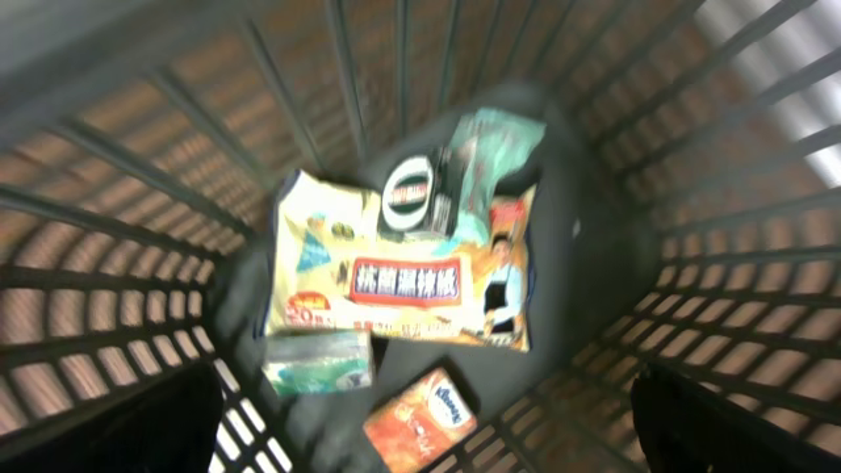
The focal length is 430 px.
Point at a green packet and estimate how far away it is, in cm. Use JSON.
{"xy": [317, 363], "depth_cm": 29.6}
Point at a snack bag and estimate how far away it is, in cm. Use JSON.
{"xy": [425, 421], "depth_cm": 32.0}
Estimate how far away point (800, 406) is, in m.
0.198
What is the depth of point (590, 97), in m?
0.350
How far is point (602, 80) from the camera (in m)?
0.330
